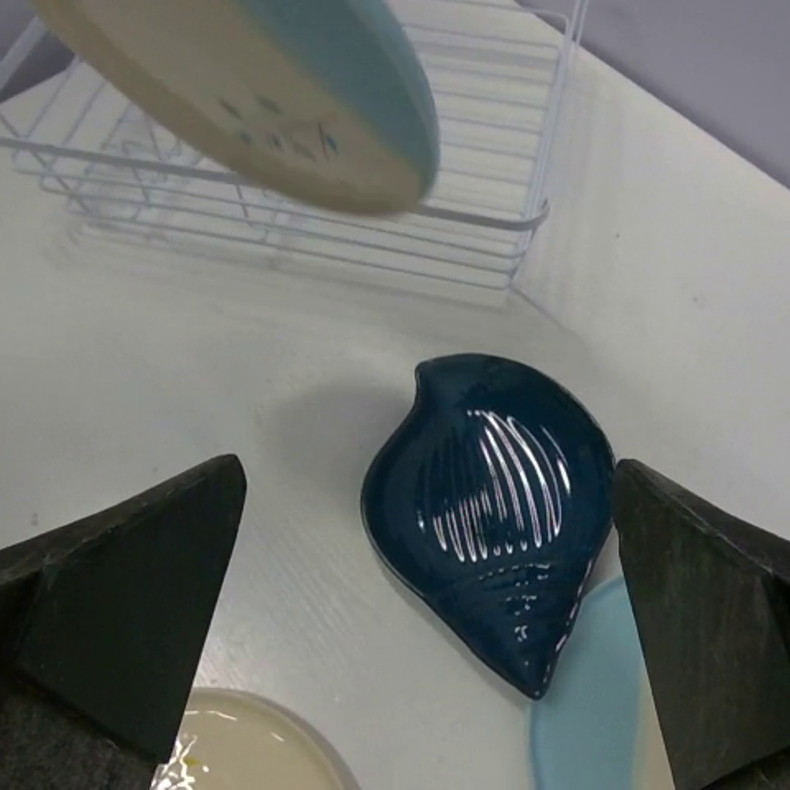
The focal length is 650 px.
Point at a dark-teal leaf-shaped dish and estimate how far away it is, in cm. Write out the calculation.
Position in the image: (484, 509)
Edge pixels: (441, 619), (544, 373)
Size in pixels = sqrt((544 - 441)^2 + (619 - 373)^2) = 267 px
Actual size ≈ 17.0 cm
Depth = focal length * actual size / size in pixels = 650 * 17.0 / 267 = 41.4 cm
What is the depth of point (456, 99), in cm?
58.9
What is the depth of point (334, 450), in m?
0.447
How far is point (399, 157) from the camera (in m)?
0.257
